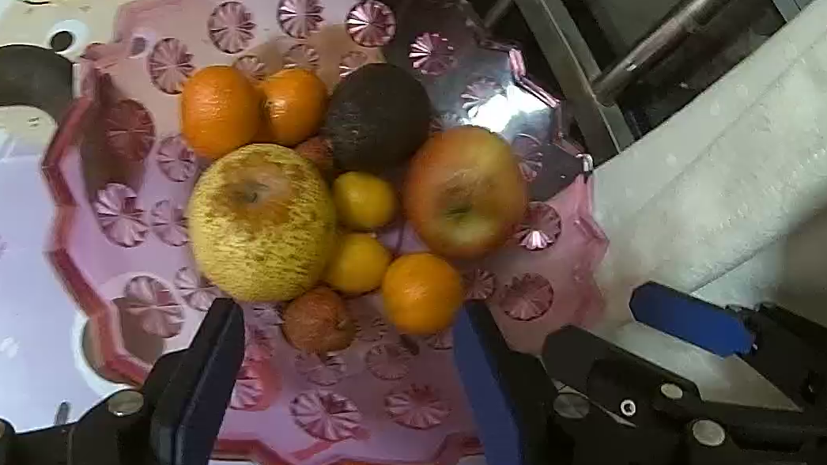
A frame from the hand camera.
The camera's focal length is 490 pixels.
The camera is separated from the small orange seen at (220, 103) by 8 inches.
